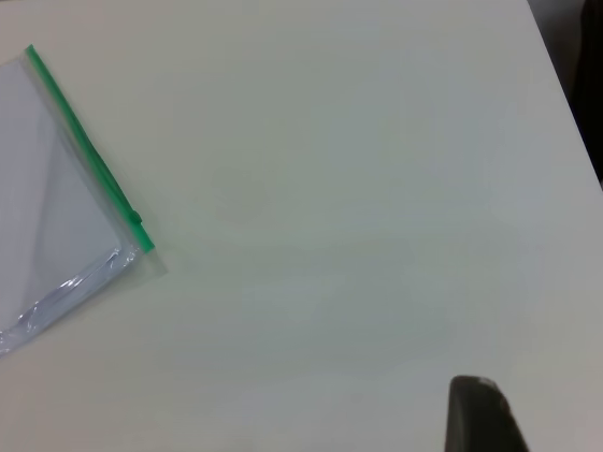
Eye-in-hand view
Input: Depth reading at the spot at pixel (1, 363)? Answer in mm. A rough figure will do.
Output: Close to 513 mm.
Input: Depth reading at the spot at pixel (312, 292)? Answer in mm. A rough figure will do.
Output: Close to 534 mm.
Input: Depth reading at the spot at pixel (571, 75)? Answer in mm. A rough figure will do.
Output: Close to 1037 mm.
